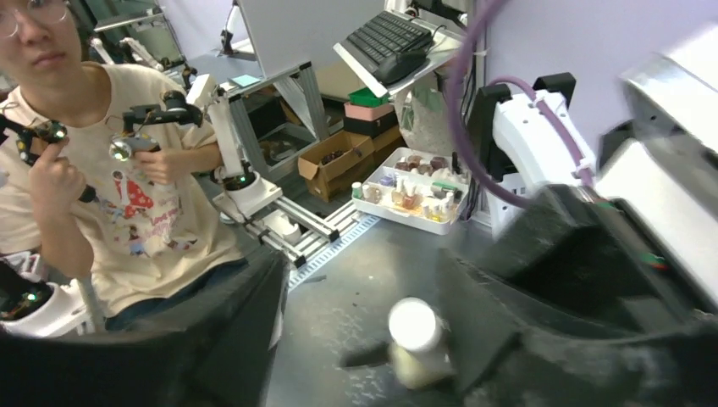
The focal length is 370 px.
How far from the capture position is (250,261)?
905 millimetres

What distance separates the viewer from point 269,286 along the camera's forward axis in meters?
0.121

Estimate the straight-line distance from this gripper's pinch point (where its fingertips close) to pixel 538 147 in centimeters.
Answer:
23.4

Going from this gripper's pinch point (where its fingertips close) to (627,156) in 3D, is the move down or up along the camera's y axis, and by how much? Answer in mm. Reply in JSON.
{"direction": "up", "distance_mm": 36}

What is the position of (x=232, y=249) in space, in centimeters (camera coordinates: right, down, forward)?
(-33.3, 10.8, 93.7)

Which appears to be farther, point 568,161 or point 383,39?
point 383,39

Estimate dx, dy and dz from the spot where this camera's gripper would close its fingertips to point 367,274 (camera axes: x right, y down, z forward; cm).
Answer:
(1.1, 12.6, 64.4)

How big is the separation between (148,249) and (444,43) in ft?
2.662

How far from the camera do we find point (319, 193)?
92.54 inches

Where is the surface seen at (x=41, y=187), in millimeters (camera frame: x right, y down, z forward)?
(-600, -37, 676)

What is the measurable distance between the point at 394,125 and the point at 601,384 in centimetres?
259.1

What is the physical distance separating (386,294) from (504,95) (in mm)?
484

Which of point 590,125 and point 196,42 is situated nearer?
point 590,125

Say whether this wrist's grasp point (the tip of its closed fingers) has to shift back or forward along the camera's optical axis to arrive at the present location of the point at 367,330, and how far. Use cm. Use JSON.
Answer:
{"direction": "forward", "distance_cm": 53.5}

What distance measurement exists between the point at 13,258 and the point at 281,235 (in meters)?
0.560

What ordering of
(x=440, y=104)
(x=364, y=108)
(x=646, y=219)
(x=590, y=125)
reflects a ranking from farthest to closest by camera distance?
(x=364, y=108) > (x=440, y=104) > (x=590, y=125) > (x=646, y=219)

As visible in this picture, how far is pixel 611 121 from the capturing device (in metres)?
0.587

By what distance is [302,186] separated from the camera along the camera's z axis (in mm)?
2474

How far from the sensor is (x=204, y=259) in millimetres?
888

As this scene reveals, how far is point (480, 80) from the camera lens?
0.706 meters

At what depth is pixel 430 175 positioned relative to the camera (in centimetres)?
98.9

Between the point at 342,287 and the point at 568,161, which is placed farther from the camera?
the point at 342,287

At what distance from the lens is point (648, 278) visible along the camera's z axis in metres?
0.105

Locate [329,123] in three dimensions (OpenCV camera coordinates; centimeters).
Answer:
(-25.1, -64.5, 281.1)

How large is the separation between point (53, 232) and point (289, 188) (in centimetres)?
175.2

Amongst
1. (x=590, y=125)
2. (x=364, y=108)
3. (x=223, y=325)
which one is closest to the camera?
(x=223, y=325)

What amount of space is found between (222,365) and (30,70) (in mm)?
836
